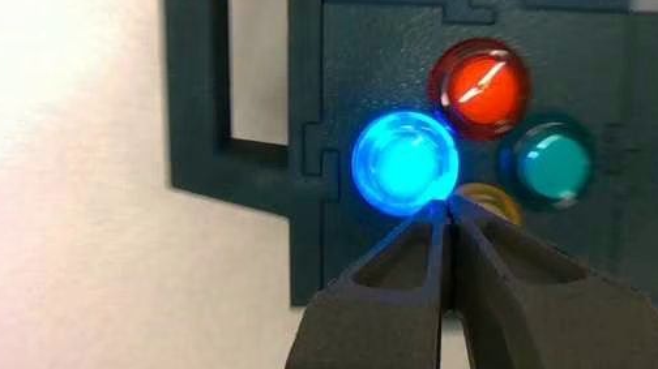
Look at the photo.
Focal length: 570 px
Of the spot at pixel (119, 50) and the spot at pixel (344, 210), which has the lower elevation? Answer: The spot at pixel (119, 50)
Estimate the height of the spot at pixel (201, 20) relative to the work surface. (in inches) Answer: Around 3.4 inches
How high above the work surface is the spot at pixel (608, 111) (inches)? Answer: Around 3.4 inches
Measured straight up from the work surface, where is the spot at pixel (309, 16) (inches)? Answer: Around 3.4 inches
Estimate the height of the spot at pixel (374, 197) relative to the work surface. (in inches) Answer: Around 3.6 inches
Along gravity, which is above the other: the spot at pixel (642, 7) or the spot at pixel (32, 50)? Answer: The spot at pixel (642, 7)
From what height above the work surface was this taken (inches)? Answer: Around 10.3 inches
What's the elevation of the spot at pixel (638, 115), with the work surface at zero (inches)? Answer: Around 3.4 inches
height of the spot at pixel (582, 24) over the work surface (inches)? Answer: Around 3.4 inches
